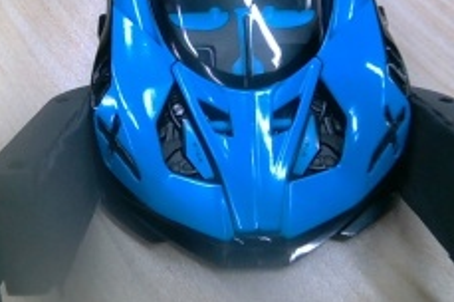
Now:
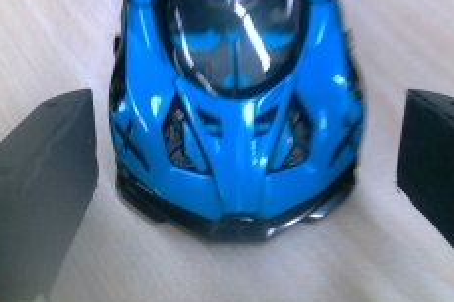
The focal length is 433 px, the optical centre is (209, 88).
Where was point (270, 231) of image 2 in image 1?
[294, 254]
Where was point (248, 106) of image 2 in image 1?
[264, 97]
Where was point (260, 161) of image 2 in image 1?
[280, 165]
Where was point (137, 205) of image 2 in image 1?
[128, 222]
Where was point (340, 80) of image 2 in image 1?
[375, 65]
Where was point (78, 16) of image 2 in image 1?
[56, 8]
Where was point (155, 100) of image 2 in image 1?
[148, 91]
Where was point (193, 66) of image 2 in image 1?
[194, 50]
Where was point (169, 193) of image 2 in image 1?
[167, 209]
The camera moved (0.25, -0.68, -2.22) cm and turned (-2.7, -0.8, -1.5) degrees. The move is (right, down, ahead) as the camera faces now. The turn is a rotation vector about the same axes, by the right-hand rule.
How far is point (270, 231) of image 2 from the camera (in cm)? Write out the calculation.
Same point in image 1: (294, 254)
Lens distortion: small
With the camera's turn undone = (294, 254) rotated by (2.7, 0.8, 1.5) degrees = (295, 234)
Shift in x = 295 - 270 = 25 px
Pixels from centre = 295 - 209 = 86 px
Depth = (focal length · move right - pixels from centre · move ahead) / shift = (433 · 0.25 - 86 · (-2.22)) / 25 = (108.25 - (-190.92)) / 25 = 299.17 / 25 = 12.0 cm
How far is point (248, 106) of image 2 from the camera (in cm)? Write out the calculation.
Same point in image 1: (264, 97)
Lens distortion: small
With the camera's turn undone = (264, 97) rotated by (2.7, 0.8, 1.5) degrees = (270, 78)
Shift in y = 78 - 106 = -28 px
Pixels from centre = 78 - 88 = -10 px
Depth = (focal length · move down - pixels from centre · move ahead) / shift = (433 · (-0.68) - (-10) · (-2.22)) / (-28) = (-294.44 - 22.2) / (-28) = -316.64 / (-28) = 11.3 cm
